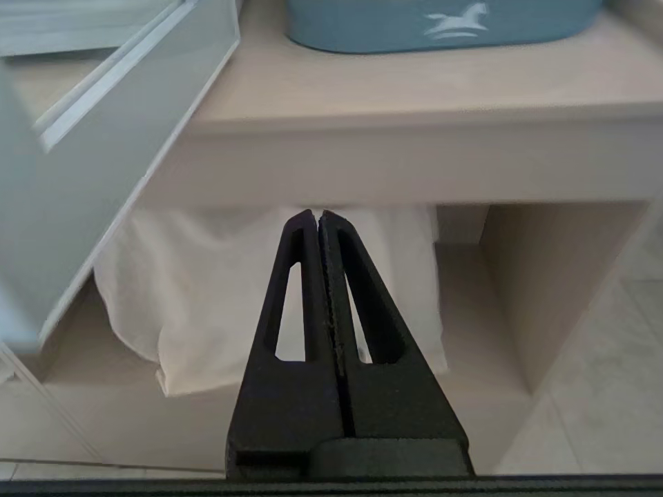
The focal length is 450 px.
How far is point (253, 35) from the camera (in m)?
0.516
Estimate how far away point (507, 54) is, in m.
0.425
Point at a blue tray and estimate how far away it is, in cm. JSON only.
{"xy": [351, 26], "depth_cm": 43.8}
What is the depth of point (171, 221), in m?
0.622
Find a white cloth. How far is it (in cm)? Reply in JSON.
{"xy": [185, 259], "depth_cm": 66.1}
